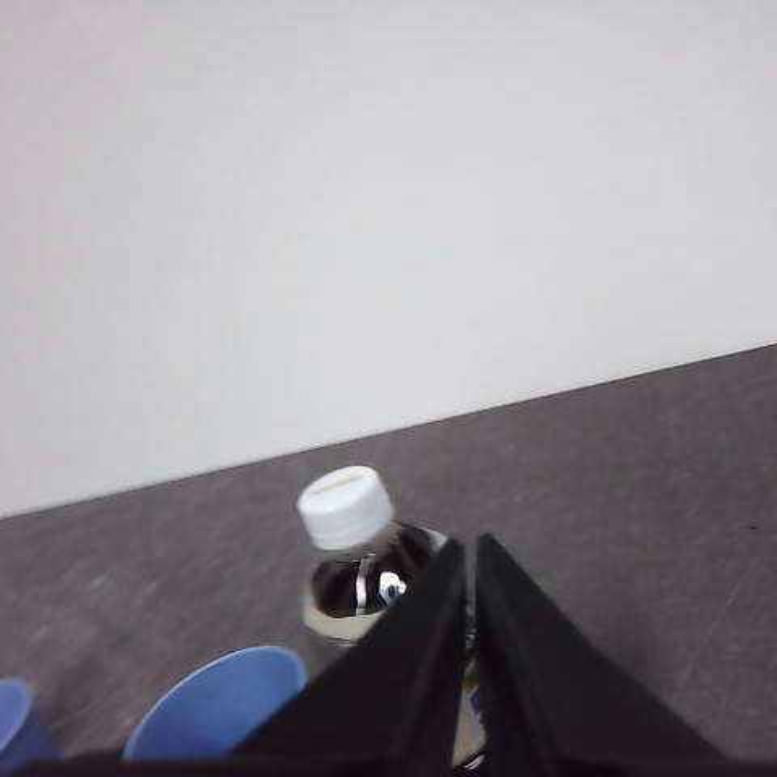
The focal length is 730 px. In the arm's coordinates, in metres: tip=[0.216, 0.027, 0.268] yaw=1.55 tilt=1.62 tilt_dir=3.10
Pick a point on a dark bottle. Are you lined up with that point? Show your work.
Dark bottle: at (360, 567)
Where the gripper would land if lowered vertically: below the image
Error right in the image ≈ -0.060 m
Error up in the image ≈ 0.119 m
Image right, in the arm's axes = (cos(yaw), sin(yaw)) = (cos(1.55), sin(1.55)) = (0.021, 1.000)
Image up, in the arm's axes = (-sin(yaw), cos(yaw)) = (-1.000, 0.021)
Move = error right * image right + error up * image up = -0.060 * (0.021, 1.000) + 0.119 * (-1.000, 0.021) = (-0.120, -0.058) m
Goal = tip + move = (0.216, 0.027) + (-0.120, -0.058) = (0.096, -0.031) m
Length of the move = sqrt((-0.120)^2 + (-0.058)^2) = 0.133 m
Lined up (within 0.02 m)? 0.133 >= 0.02, so no
